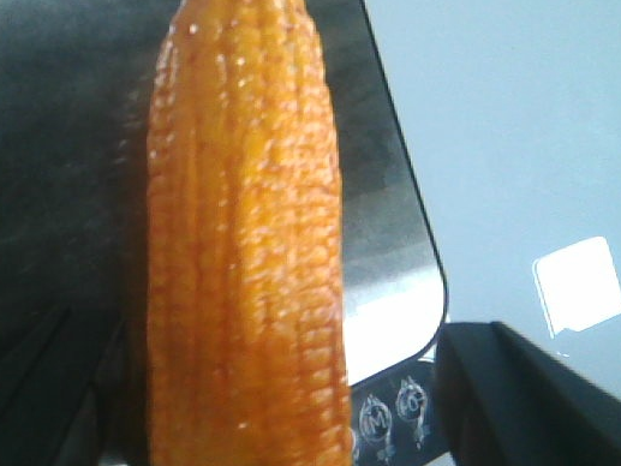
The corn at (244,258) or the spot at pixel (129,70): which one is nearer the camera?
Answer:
corn at (244,258)
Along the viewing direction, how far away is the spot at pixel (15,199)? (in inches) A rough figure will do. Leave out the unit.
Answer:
6
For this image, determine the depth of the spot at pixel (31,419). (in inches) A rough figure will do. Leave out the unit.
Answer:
3
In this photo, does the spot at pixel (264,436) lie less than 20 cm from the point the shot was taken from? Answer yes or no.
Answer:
Yes.
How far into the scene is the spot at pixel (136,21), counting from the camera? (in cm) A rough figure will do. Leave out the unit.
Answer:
16
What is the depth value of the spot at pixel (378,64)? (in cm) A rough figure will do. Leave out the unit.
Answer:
19
